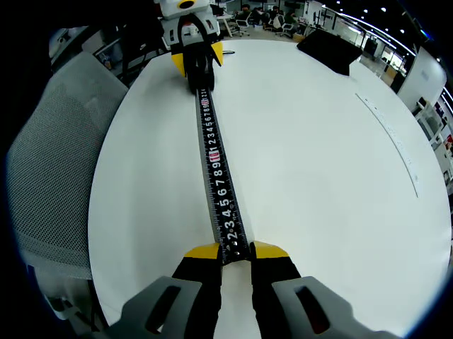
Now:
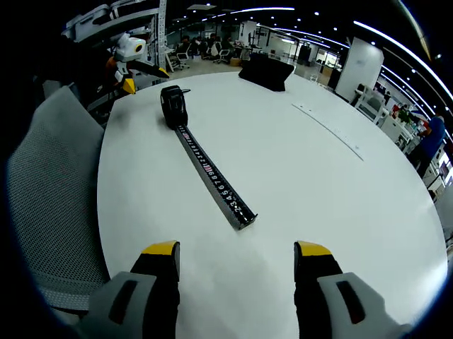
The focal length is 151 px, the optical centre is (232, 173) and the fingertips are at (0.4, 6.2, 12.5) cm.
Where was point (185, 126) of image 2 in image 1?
[209, 91]
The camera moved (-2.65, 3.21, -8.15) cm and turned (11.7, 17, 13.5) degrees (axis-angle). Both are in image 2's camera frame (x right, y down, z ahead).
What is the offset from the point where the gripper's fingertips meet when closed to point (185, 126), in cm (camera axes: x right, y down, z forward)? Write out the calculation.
In image 1: (209, 91)
Lens distortion: significant, but it mostly cancels in the depth
Corrected for the turn = (209, 91) rotated by (-11.7, -17, -13.5) degrees = (148, 134)
Shift in x = 148 - 185 = -37 px
Pixels from centre = 148 - 232 = -84 px
Depth = (focal length * move right - pixels from centre * move ahead) / shift = (151 * (-2.65) - (-84) * (-8.15)) / (-37) = (-400.15 - 684.6) / (-37) = -1084.75 / (-37) = 29.3 cm
Right of the camera ≈ -9.6 cm
Down from the camera ≈ -9.8 cm
From the fingertips = (right, down, depth) - fingertips = (-9.6, -9.8, 29.3) - (0.4, 6.2, 12.5) = (-10.0, -16.0, 16.8) cm
If I closed now, would that point be between the fingertips? no
